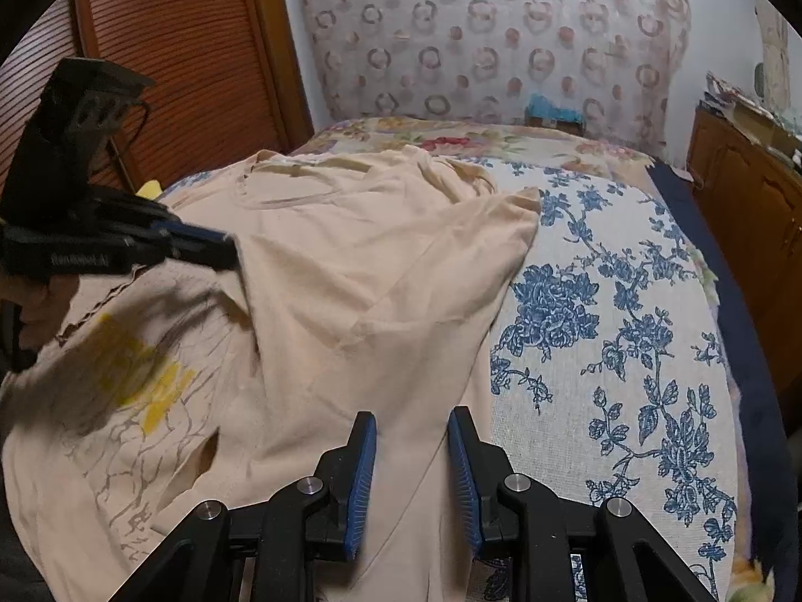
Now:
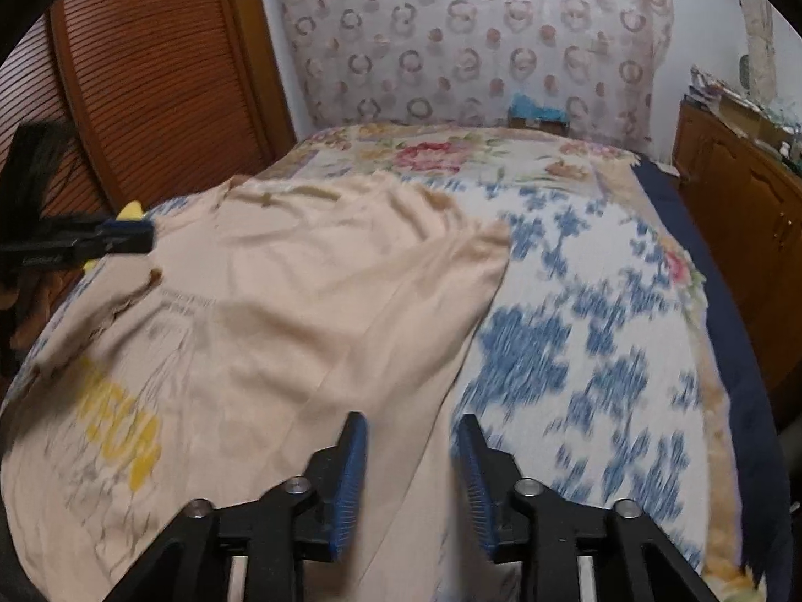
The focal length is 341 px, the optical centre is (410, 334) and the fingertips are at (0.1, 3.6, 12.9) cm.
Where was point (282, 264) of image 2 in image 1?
[315, 222]
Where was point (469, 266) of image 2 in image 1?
[503, 224]
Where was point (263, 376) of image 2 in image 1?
[296, 317]
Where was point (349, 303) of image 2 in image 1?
[385, 253]
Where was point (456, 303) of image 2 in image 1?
[492, 255]
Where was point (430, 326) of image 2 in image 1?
[469, 273]
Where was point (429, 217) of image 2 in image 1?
[461, 186]
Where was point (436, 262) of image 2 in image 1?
[471, 220]
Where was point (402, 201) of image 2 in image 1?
[433, 171]
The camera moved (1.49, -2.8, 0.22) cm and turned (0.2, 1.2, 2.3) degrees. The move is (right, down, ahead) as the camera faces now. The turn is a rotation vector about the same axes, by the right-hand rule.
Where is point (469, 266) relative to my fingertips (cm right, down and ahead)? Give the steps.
Same point in image 1: (503, 224)
Lens distortion: too large to triangulate
Depth by eye ≈ 19.2 cm
Right of the camera = (x - centre x) * depth / focal length = (469 - 410) * 19.2 / 341 = 3.3 cm
Down from the camera = (y - centre y) * depth / focal length = (266 - 334) * 19.2 / 341 = -3.8 cm
From the fingertips = (right, down, depth) - fingertips = (3.3, -3.8, 19.2) - (0.1, 3.6, 12.9) = (3.2, -7.4, 6.3) cm
If I closed now, would that point be between the fingertips? no
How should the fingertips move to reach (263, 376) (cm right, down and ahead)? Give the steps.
Same point in image 1: (296, 317)
Lens distortion: small
With the camera's turn undone = (296, 317) rotated by (-0.2, -1.2, -2.3) degrees = (287, 323)
Disparity in y = 323 - 376 = -53 px
Pixels from centre = 323 - 334 = -11 px
Depth = (focal length * move down - pixels from centre * move ahead) / disparity = (341 * (-2.8) - (-11) * 0.22) / (-53) = (-954.8 - (-2.42)) / (-53) = -952.38 / (-53) = 18.0 cm
Right of the camera ≈ -8.3 cm
Down from the camera ≈ 2.4 cm
From the fingertips = (right, down, depth) - fingertips = (-8.3, 2.4, 18.0) - (0.1, 3.6, 12.9) = (-8.4, -1.2, 5.1) cm
If I closed now, would that point be between the fingertips? no
